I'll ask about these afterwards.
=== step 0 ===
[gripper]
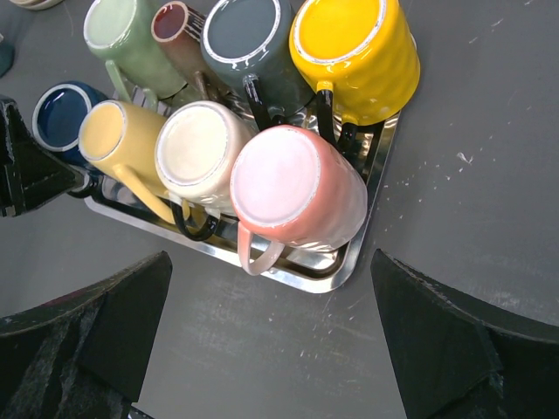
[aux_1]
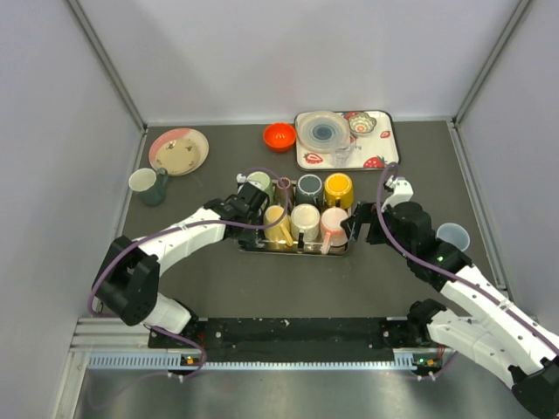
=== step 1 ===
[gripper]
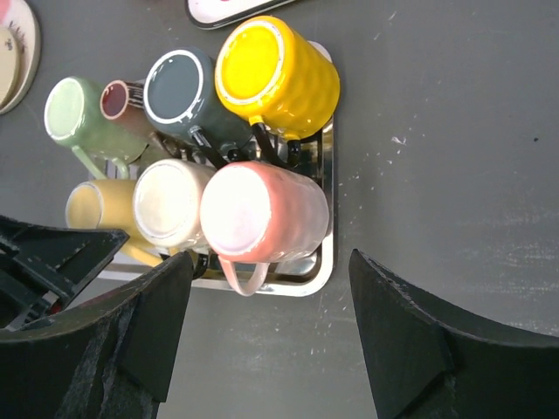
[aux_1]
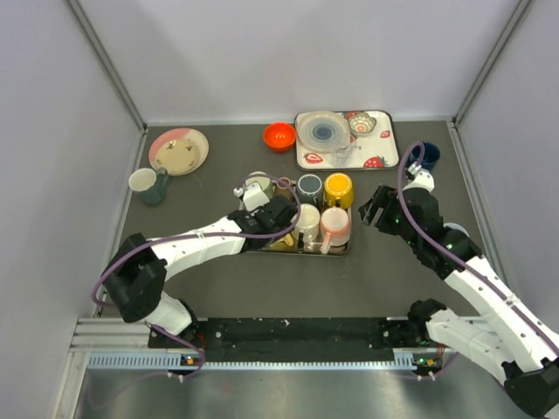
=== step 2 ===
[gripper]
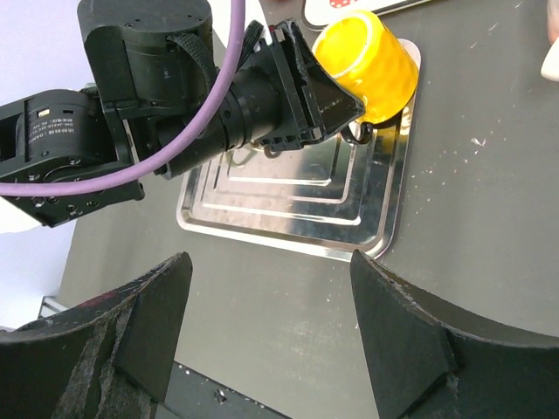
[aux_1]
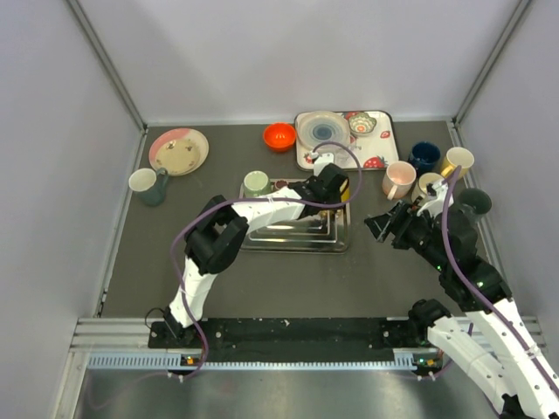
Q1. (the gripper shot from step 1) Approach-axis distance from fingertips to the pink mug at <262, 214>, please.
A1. 8.4 centimeters

